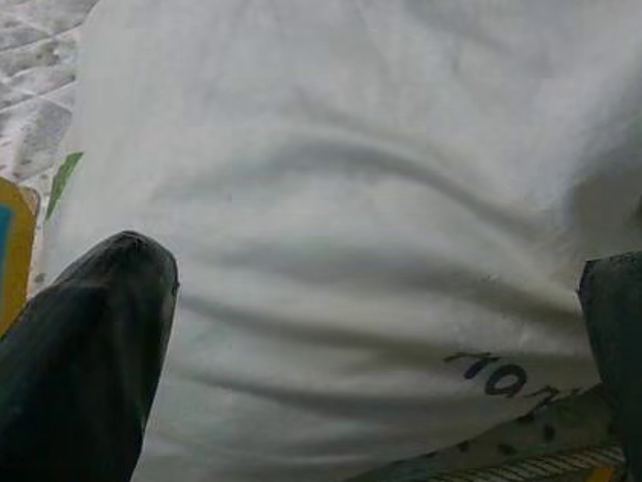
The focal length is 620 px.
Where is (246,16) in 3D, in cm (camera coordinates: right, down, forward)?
(-3.4, -10.3, 28.5)

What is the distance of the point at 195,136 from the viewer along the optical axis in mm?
247

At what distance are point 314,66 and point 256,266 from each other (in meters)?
0.086

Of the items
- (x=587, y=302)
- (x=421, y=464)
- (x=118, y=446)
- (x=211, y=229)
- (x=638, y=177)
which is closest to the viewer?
(x=118, y=446)

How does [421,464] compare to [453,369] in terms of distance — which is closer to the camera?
[453,369]

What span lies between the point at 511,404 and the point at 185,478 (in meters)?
0.130

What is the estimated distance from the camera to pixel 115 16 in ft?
1.205

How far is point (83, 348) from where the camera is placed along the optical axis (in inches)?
2.66

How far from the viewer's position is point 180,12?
1.031 feet

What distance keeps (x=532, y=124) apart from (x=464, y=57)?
1.70 inches

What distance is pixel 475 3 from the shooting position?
0.831 ft

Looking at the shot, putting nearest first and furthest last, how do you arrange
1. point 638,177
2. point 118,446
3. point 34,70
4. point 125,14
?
point 118,446
point 638,177
point 125,14
point 34,70

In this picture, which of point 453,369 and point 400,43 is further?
point 400,43

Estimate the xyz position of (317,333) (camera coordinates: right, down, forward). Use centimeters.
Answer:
(-0.1, 3.2, 21.2)

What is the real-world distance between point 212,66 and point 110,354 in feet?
0.713

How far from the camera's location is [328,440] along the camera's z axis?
0.230 m

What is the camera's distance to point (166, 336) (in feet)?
0.323

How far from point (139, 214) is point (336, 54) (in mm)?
100

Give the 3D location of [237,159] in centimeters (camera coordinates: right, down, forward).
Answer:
(-3.1, -3.0, 23.1)

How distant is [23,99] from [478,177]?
0.466m

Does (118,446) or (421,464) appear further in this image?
(421,464)

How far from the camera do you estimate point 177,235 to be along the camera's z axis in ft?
0.747

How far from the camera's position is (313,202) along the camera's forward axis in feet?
0.707
